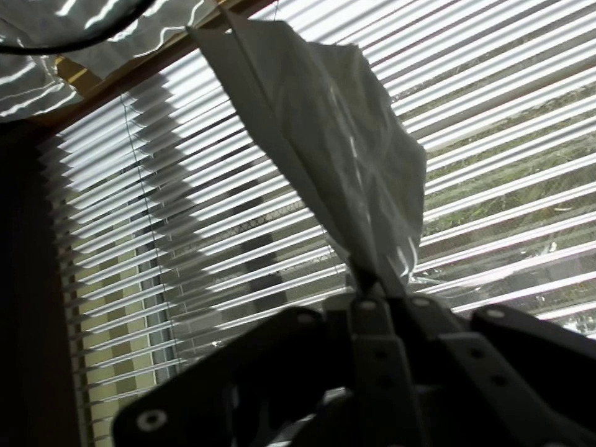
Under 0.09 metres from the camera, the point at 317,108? no
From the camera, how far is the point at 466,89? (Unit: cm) 41.8
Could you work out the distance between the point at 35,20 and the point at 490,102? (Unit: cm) 43.2
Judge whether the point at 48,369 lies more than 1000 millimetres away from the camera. no
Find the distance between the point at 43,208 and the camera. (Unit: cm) 63.0
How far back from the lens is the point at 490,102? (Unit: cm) 40.9
